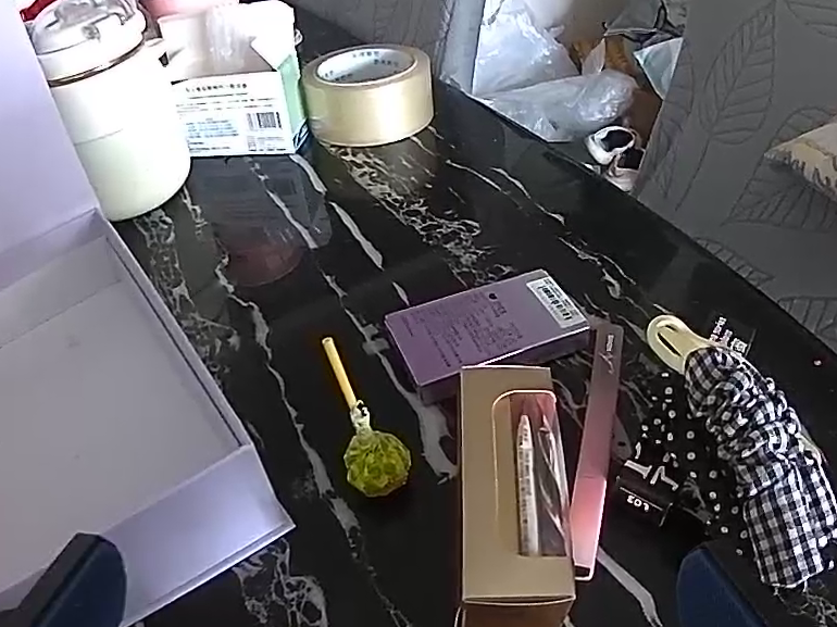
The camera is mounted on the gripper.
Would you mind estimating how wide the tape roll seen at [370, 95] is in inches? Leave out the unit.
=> 3.8
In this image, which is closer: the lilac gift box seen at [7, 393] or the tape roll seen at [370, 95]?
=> lilac gift box
